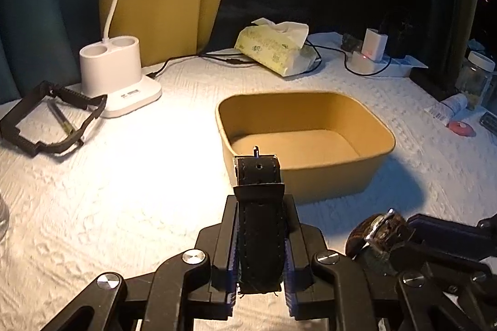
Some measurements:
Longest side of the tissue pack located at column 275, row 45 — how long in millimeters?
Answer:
152
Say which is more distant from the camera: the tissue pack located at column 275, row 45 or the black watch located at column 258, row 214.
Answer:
tissue pack
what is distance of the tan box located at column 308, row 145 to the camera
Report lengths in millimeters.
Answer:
312
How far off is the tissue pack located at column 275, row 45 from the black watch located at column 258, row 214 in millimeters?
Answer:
387
